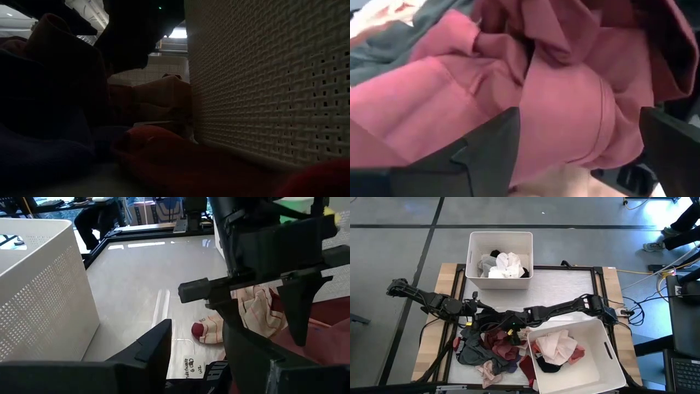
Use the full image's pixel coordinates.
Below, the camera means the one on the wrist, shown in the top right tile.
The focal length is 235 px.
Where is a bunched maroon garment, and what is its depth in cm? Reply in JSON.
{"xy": [566, 73], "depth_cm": 12.1}
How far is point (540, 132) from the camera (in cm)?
10.9
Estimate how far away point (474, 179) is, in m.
0.061
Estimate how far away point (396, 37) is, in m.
0.164
